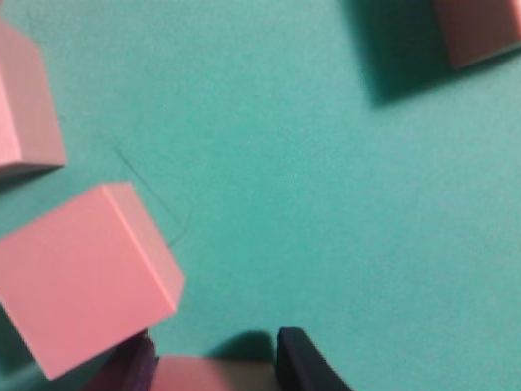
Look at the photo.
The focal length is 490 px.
At what distance from the camera does the cube @ (88, 275) appear? In millimetres, please. Just the number.

97

Let's figure out how wide the cube @ (88, 275) is. In millimetres, please. Just the number.

37

